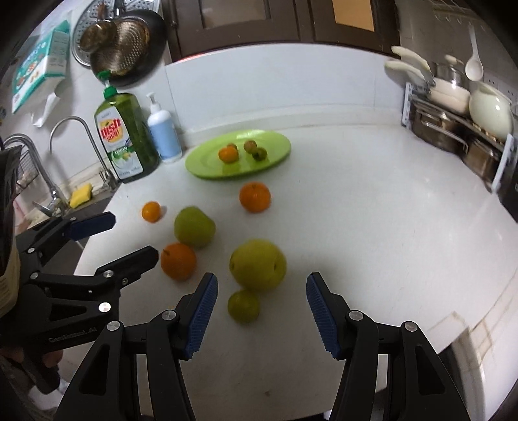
If the dish soap bottle near (161,124) and the yellow-green round fruit near (258,263) were swept rightward together in the camera's view, which of the yellow-green round fruit near (258,263) or the dish soap bottle near (161,124) would be at the back, liable to be bumped from behind?
the dish soap bottle
With the camera turned upside down around its lens axis, which side of the dish soap bottle near (161,124) would the yellow-green round fruit near (258,263) be on, left or right?
left
Should the photographer's focus distance for the dish soap bottle near (161,124) be set nearer or farther compared with that for the yellow-green round fruit near (258,263)?
farther
Assuming they are the same real size, which would fill less of this camera's frame, the yellow-green round fruit near (258,263) or the dish soap bottle near (161,124)?
the dish soap bottle
